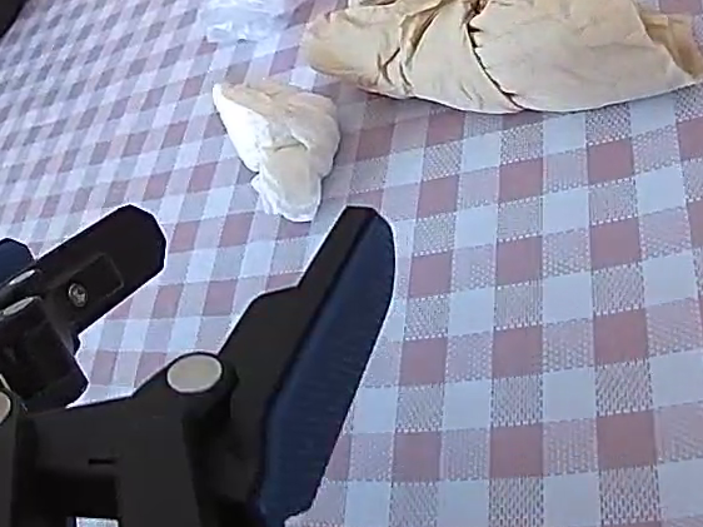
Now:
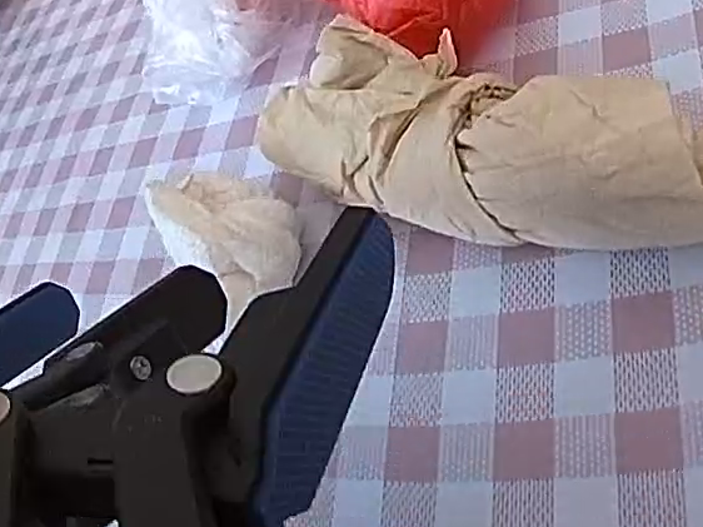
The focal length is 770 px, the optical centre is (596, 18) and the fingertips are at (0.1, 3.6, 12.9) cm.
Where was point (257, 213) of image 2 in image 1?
[307, 101]
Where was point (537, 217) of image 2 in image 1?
[528, 74]
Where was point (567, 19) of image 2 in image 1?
out of view
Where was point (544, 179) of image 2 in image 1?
[533, 35]
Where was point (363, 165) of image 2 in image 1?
[395, 56]
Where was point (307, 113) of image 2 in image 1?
[347, 25]
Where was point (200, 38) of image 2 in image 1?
out of view
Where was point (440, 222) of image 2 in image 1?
[455, 94]
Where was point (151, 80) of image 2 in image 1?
[206, 22]
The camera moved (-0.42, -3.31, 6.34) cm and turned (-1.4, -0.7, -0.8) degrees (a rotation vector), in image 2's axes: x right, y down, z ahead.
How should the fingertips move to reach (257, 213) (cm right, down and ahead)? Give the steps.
In image 1: (307, 101)
Lens distortion: too large to triangulate
Depth by eye ≈ 19.6 cm
Right of the camera ≈ -9.5 cm
Down from the camera ≈ 5.5 cm
Offset = (right, down, depth) - fingertips = (-9.5, 5.5, 19.6) - (0.1, 3.6, 12.9) = (-9.6, 1.9, 6.7) cm
Would closing now pinch that exact spot? no
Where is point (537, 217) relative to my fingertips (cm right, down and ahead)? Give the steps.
In image 1: (528, 74)
Lens distortion: small
Corrected for the turn = (528, 74) rotated by (1.4, 0.7, 0.8) degrees = (537, 54)
Parallax in y = 54 - 217 = -163 px
Pixels from centre = 54 - 18 = 36 px
Depth = (focal length × move down - pixels from centre × move ahead) / parallax = (770 × (-3.31) - 36 × 6.34) / (-163) = (-2548.7 - 228.24) / (-163) = -2776.94 / (-163) = 17.0 cm
Right of the camera = (x - centre x) × depth / focal length = (537 - 596) × 17.0 / 770 = -1.3 cm
Down from the camera = (y - centre y) × depth / focal length = (217 - 18) × 17.0 / 770 = 4.4 cm
Offset = (right, down, depth) - fingertips = (-1.3, 4.4, 17.0) - (0.1, 3.6, 12.9) = (-1.4, 0.8, 4.1) cm
Would closing now pinch that exact spot? no
